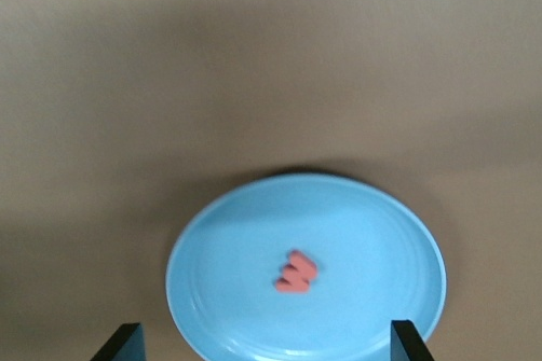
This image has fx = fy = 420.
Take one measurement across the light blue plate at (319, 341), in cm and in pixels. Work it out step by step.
Actual span ≈ 19.3 cm
Edges: (166, 283), (445, 283)
Span in pixels = 445 - 166 = 279 px
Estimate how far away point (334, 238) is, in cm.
29.6
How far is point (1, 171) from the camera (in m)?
0.284
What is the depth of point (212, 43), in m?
0.243
